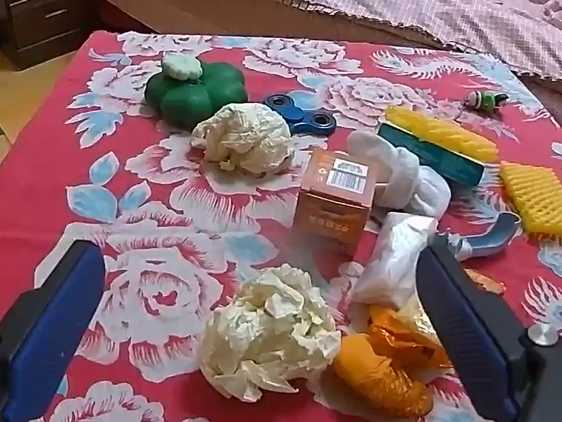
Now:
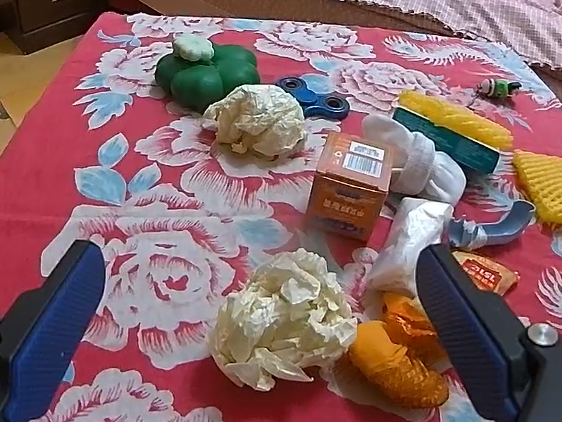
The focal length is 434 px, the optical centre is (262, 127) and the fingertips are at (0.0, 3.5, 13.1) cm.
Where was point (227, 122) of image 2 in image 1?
[215, 140]
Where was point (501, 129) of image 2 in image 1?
[486, 141]
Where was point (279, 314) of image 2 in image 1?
[264, 328]
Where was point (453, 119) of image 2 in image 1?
[438, 133]
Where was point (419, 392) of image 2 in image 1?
[403, 403]
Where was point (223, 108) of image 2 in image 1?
[211, 127]
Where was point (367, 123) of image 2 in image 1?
[352, 139]
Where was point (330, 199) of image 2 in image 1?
[315, 215]
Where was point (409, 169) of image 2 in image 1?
[394, 184]
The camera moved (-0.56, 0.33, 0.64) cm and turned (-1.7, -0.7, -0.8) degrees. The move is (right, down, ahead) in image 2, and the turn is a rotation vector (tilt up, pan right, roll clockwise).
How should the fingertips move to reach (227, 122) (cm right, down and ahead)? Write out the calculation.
Same point in image 1: (215, 140)
Lens distortion: small
Without the rotation = (215, 140) rotated by (1.7, 0.7, 0.8) degrees = (220, 126)
Parallax in x = 220 - 227 = -7 px, too small to triangulate
Depth by eye ~ 31.8 cm
Right of the camera = (x - centre x) * depth / focal length = (227 - 262) * 31.8 / 434 = -2.6 cm
Down from the camera = (y - centre y) * depth / focal length = (122 - 127) * 31.8 / 434 = -0.4 cm
From the fingertips = (right, down, depth) - fingertips = (-2.6, -0.4, 31.8) - (0.0, 3.5, 13.1) = (-2.6, -3.9, 18.7) cm
If I closed now, would that point be between the fingertips? no
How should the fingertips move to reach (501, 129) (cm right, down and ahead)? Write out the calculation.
Same point in image 1: (486, 141)
Lens distortion: too large to triangulate
Depth by eye ~ 30.3 cm
Right of the camera ~ 18.7 cm
Down from the camera ~ 0.1 cm
From the fingertips = (right, down, depth) - fingertips = (18.7, 0.1, 30.3) - (0.0, 3.5, 13.1) = (18.7, -3.4, 17.2) cm
If I closed now, would that point be between the fingertips? no
